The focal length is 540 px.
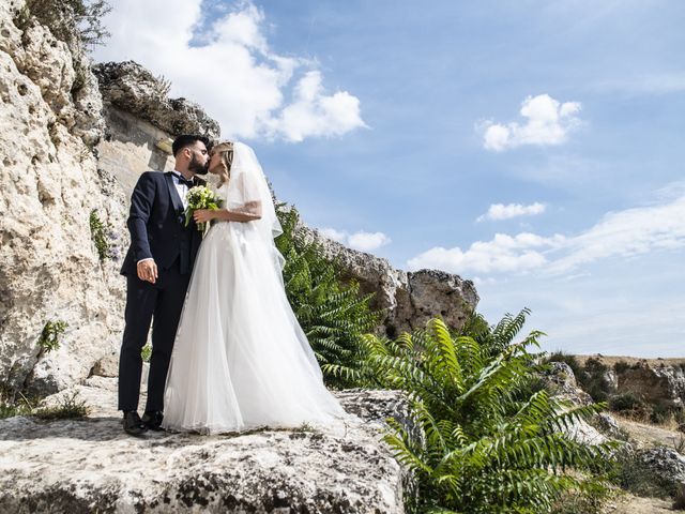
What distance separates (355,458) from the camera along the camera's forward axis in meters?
3.70

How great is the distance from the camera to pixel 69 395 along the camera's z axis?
6.00 meters

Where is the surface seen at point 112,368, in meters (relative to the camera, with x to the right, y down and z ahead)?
(-3.06, 1.49, 7.20)

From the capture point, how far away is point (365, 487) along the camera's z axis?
3305 mm

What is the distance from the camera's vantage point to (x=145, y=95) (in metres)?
9.73

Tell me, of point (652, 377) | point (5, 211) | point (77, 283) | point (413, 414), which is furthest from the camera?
point (652, 377)

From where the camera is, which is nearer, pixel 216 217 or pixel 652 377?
pixel 216 217

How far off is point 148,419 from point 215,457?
1339 millimetres

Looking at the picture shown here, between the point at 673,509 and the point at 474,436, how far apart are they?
203 inches

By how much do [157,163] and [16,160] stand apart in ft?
14.0

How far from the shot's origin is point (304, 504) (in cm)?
319

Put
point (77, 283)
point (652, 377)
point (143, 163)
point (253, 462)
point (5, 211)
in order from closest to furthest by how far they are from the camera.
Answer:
point (253, 462), point (5, 211), point (77, 283), point (143, 163), point (652, 377)

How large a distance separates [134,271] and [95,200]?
137 inches

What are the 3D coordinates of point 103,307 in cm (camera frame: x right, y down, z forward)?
(-315, 67, 711)

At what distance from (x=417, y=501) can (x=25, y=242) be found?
15.5ft

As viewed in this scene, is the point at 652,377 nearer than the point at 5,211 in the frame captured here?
No

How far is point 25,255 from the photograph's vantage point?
5746mm

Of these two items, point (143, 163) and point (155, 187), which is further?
point (143, 163)

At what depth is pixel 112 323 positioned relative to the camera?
7398 millimetres

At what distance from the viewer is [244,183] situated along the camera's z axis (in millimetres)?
4730

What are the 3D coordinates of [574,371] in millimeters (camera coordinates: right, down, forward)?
(9135, 4494, 21281)

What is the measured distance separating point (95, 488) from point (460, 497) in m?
2.65

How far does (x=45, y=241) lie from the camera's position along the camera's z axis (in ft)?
19.8
